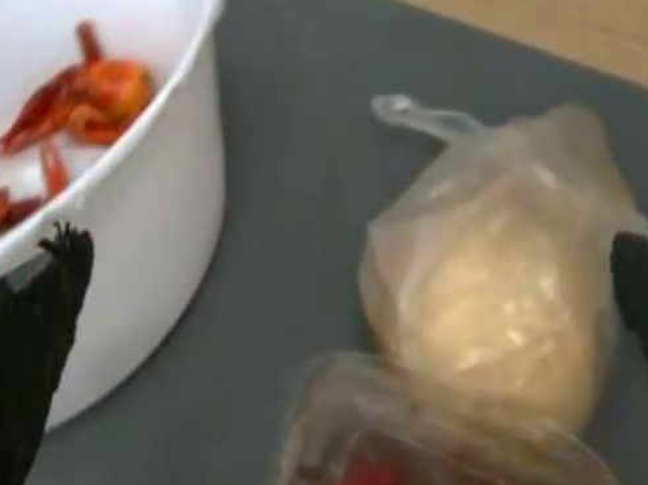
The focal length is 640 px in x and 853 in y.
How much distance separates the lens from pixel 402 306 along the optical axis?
0.730 ft

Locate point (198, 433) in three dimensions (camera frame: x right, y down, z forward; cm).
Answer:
(-5.0, 5.7, 25.0)

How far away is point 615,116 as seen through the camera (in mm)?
318

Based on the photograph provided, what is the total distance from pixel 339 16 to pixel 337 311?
19.2 centimetres

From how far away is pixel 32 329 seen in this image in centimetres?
10.1

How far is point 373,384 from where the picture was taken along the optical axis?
24.2 centimetres

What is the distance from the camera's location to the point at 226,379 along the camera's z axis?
0.861 ft

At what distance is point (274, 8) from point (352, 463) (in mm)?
272

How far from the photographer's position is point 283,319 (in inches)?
10.84

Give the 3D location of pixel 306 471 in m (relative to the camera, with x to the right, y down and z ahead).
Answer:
(-0.007, 0.063, 0.233)

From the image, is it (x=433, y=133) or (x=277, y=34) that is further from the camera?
(x=277, y=34)

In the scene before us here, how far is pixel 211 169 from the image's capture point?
0.296 metres

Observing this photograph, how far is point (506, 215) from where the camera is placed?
0.704ft

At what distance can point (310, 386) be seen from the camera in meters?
0.250

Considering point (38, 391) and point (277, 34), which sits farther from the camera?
point (277, 34)

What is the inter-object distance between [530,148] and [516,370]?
0.060 meters

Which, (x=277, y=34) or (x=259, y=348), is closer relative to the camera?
(x=259, y=348)

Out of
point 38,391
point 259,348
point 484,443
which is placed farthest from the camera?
point 259,348

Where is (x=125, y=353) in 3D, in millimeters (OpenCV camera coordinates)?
(-84, 35, 265)

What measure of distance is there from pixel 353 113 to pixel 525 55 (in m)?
0.099

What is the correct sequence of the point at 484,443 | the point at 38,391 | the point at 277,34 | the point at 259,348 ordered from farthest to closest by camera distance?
the point at 277,34, the point at 259,348, the point at 484,443, the point at 38,391

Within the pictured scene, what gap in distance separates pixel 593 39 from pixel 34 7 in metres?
0.327

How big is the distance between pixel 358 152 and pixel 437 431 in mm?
149
